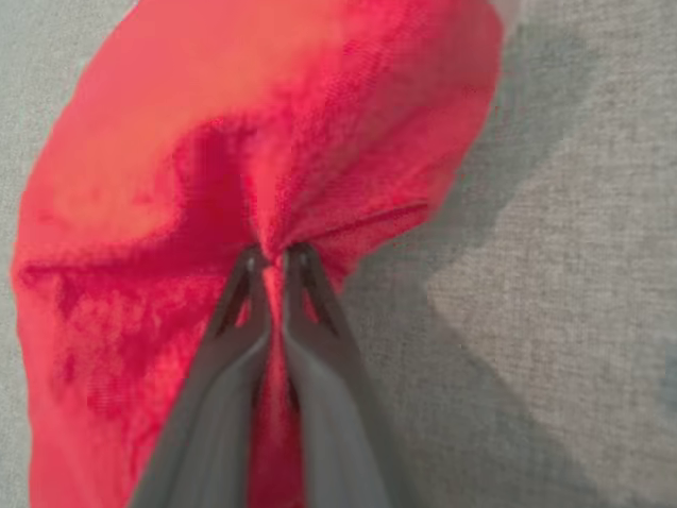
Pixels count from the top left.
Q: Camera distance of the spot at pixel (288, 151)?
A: about 8.8 cm
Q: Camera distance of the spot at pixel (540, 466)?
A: about 12.1 cm
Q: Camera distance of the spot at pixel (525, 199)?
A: about 13.1 cm
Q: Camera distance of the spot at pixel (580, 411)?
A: about 11.9 cm
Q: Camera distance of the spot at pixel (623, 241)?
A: about 12.1 cm
